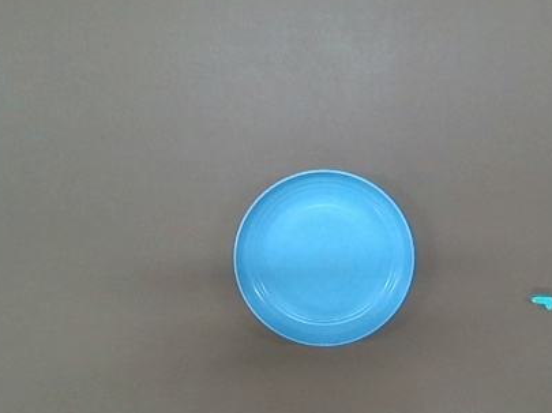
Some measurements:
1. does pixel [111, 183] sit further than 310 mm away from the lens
Yes.
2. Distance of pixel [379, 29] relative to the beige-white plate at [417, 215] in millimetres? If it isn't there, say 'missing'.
missing
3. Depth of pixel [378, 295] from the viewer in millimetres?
Around 587 mm.
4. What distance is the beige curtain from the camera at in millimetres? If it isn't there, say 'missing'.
missing
